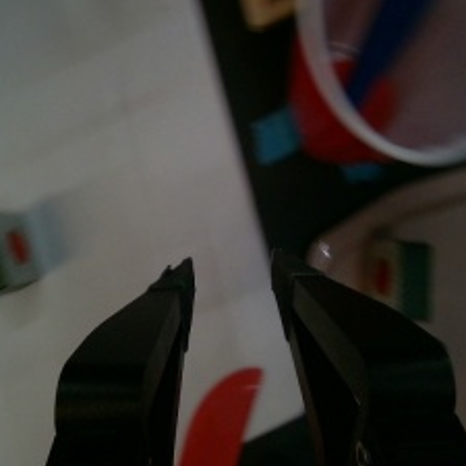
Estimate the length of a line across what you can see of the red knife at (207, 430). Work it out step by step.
Real span ≈ 3.7 cm
Edge pixels: (189, 425), (241, 439)
Span in the image = √((241 - 189)² + (439 - 425)²) = 54 px
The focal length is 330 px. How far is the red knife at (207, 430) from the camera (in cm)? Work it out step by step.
Depth = focal length × real span / span in the image = 330 × 3.7 / 54 = 22.6 cm
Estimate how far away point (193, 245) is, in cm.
22.9
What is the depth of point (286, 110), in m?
0.23
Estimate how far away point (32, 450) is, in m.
0.22
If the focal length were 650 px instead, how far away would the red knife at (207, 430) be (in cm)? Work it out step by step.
Depth = focal length × real span / span in the image = 650 × 3.7 / 54 = 44.5 cm
